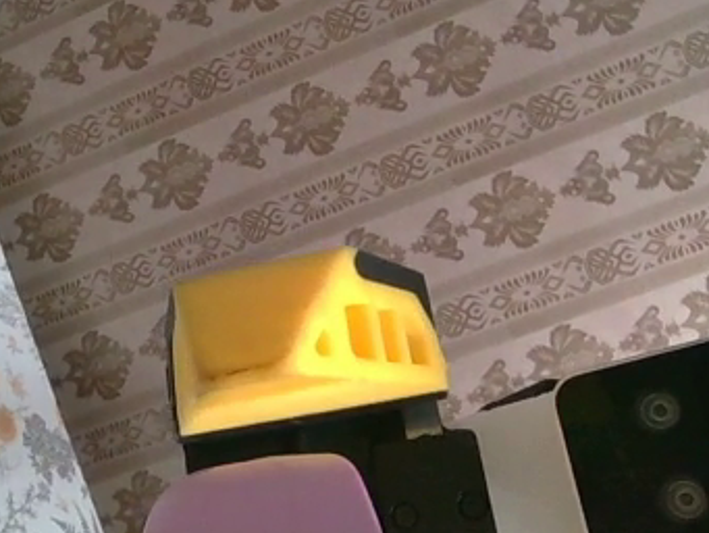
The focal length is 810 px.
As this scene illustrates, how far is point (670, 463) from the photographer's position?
0.564ft

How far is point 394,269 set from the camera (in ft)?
0.535

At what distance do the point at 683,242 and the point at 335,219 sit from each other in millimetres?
293

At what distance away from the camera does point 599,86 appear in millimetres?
720

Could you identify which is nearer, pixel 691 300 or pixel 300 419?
pixel 300 419

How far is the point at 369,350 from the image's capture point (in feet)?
0.468

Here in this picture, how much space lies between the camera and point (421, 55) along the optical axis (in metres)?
0.730

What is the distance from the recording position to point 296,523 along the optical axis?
0.078 meters

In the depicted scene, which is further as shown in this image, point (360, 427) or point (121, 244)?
point (121, 244)

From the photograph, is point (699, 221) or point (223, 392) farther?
point (699, 221)

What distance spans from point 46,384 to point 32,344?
0.121ft

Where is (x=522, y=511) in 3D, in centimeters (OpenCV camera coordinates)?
(3.7, 5.4, 18.2)

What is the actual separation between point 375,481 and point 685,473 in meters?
0.064

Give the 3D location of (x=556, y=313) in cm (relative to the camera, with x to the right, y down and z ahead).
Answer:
(17.1, 4.1, 72.0)

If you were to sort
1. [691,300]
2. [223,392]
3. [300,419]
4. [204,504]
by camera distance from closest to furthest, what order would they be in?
[204,504] → [223,392] → [300,419] → [691,300]

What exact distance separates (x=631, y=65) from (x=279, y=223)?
328 millimetres

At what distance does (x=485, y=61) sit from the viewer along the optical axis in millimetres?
726

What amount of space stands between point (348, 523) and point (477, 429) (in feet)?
0.376

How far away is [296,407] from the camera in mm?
154

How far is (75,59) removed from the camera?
2.474 feet

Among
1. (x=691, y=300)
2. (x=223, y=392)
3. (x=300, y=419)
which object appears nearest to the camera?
(x=223, y=392)

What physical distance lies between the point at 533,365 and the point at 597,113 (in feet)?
0.727

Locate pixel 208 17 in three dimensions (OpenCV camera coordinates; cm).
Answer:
(-13.5, -22.9, 74.4)
